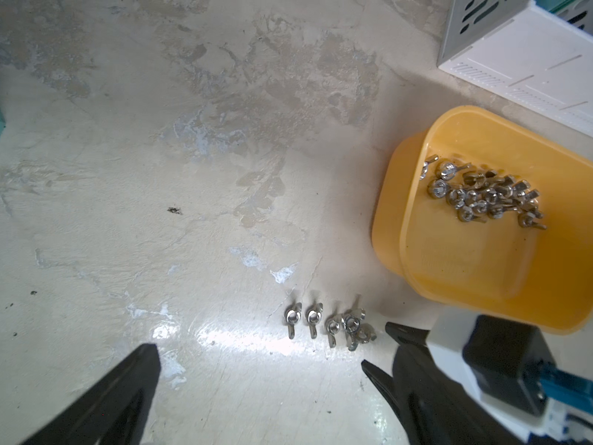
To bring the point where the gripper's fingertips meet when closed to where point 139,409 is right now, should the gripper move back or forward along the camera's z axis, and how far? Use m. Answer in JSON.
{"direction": "back", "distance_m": 0.018}

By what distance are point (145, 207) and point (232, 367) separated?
0.168m

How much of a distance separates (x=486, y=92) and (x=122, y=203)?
0.424 metres

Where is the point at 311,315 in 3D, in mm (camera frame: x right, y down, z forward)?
(14, 91, 265)

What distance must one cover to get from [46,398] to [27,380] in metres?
0.021

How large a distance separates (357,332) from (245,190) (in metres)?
0.187

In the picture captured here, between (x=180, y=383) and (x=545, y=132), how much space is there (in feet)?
1.663

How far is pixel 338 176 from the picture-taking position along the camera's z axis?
27.1cm

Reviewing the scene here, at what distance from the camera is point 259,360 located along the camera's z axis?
0.255 meters

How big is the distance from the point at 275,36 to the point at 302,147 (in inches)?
4.18

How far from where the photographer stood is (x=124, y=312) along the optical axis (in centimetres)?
21.7

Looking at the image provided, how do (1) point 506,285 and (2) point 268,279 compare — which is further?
(1) point 506,285

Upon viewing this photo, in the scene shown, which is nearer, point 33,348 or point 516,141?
point 33,348

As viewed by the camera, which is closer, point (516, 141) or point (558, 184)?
point (516, 141)

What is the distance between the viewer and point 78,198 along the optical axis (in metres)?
0.207

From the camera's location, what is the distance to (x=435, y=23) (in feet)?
0.962

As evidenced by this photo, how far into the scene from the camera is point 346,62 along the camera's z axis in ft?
0.876

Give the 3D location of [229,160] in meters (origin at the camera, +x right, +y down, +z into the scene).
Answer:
(-0.067, -0.057, 0.240)

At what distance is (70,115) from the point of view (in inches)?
7.94

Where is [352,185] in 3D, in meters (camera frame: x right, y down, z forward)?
(0.060, -0.038, 0.275)

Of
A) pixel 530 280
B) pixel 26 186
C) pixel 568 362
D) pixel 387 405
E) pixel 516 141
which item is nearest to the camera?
pixel 26 186

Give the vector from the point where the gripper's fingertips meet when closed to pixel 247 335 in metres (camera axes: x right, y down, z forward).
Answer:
(-0.044, 0.059, 0.156)

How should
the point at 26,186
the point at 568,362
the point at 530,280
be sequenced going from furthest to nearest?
the point at 568,362, the point at 530,280, the point at 26,186

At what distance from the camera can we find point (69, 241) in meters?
0.206

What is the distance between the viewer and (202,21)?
8.92 inches

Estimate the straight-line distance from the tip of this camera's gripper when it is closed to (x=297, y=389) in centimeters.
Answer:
20.8

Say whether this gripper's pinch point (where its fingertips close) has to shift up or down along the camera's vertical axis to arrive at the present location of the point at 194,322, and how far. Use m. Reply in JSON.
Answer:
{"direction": "down", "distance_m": 0.041}
